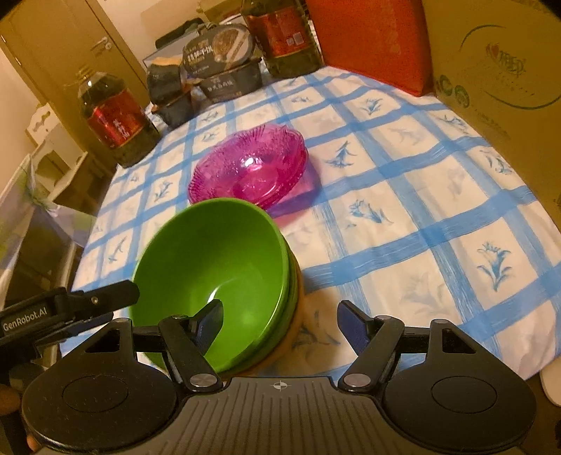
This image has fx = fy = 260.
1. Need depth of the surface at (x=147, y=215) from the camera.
48.2 cm
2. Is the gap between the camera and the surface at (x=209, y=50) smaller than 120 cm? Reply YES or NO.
YES
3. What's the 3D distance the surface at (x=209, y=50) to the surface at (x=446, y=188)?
65.5 cm
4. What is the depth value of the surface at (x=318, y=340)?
24.8 cm
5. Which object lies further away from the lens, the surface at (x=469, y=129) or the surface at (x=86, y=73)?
The surface at (x=86, y=73)
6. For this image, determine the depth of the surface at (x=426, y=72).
36.8 cm
